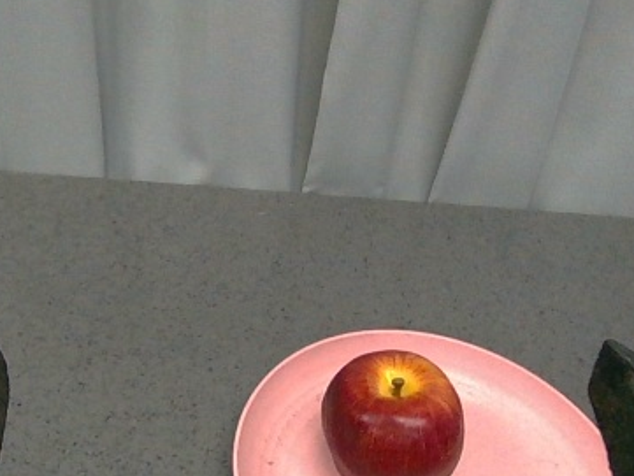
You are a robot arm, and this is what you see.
The nearer to the camera, of the spot at [58, 315] and the spot at [362, 396], is the spot at [362, 396].
The estimated depth of the spot at [464, 151] from the camera is 70.1 centimetres.
The straight-line distance between the spot at [362, 396] and the spot at [93, 90] is 43.4 centimetres.
The picture puts the spot at [622, 295] at a depth of 63.5 centimetres.
From the look of it, the spot at [183, 143] is 70.5 centimetres from the camera.
The straight-line distance between the spot at [540, 417] and the spot at [183, 143] is 42.0 centimetres.
Looking at the spot at [540, 417] and the spot at [93, 90], what sits nearer the lens is the spot at [540, 417].
The distance of the spot at [622, 295] from the spot at [464, 151] is about 19.0 centimetres.
